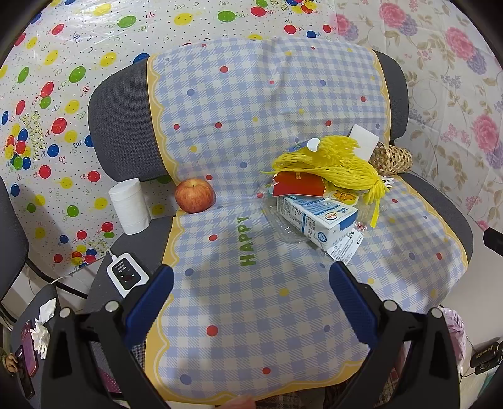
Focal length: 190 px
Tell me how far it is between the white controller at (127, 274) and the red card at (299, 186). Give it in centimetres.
31.3 centimetres
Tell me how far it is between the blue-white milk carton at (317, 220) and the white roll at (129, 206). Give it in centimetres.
34.9 centimetres
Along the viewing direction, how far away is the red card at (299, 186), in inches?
About 10.9 inches from the camera.
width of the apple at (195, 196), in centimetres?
About 8.0 centimetres, judging by the image.
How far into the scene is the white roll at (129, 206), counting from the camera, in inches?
Roughly 13.4 inches from the viewpoint.
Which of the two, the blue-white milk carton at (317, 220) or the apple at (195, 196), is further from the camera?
That would be the apple.
